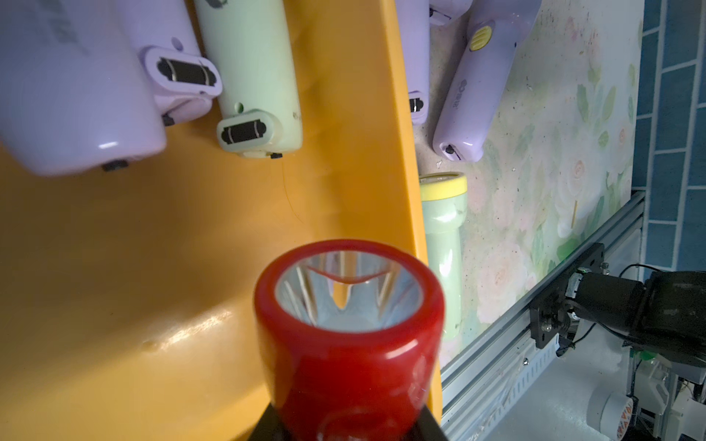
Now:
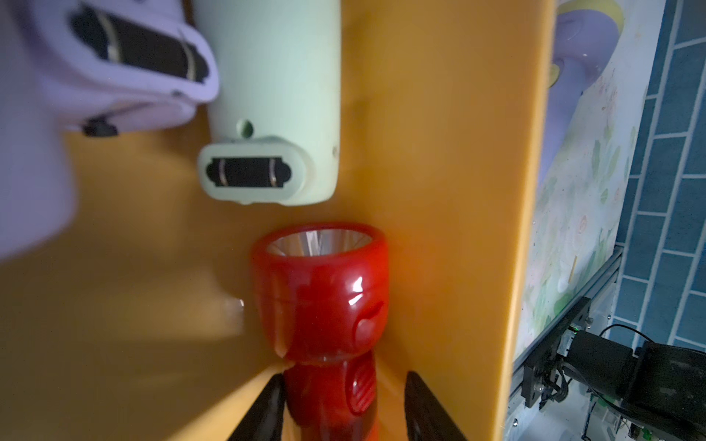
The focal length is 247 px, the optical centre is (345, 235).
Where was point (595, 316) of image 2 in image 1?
[614, 263]
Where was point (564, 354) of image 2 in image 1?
[572, 296]
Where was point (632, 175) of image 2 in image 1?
[642, 115]
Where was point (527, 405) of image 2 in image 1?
[538, 346]
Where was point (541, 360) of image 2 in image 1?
[547, 301]
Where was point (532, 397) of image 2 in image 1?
[542, 338]
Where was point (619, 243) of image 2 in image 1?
[638, 187]
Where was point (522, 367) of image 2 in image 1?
[527, 310]
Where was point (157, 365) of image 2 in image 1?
[208, 269]
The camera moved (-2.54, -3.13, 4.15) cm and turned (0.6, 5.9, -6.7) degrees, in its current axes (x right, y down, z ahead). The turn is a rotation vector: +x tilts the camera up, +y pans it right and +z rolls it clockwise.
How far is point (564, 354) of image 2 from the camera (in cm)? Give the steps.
In image 1: (572, 296)
Lens distortion: small, but non-square pixels can throw off triangulation
Depth ≈ 34.7 cm
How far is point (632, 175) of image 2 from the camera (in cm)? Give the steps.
In image 1: (642, 115)
Lens distortion: small
Without the rotation = (642, 115) rotated by (-0.6, -5.9, 6.7) degrees = (595, 161)
Disparity in x = 595 − 632 = -37 px
Pixels from centre = 595 − 345 = 250 px
Depth = (focal length × move right − pixels from centre × move ahead) ÷ disparity = (247 × (-2.54) − 250 × 4.15) ÷ (-37) = (-627.38 − 1037.5) ÷ (-37) = -1664.88 ÷ (-37) = 45.0 cm
